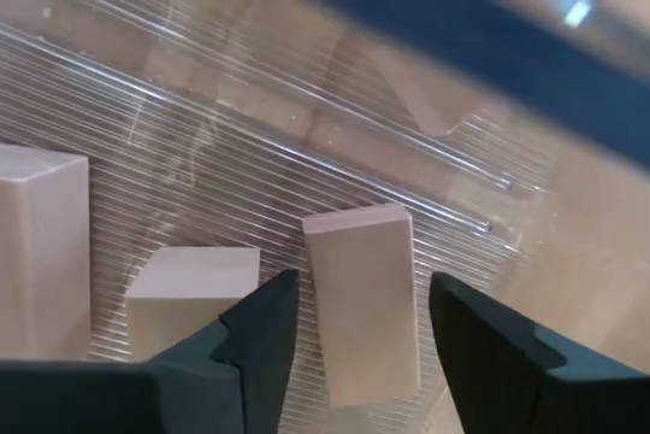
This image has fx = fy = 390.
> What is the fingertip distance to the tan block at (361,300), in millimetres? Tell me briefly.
The gap between the jaw tips and the tan block at (361,300) is about 4 mm.
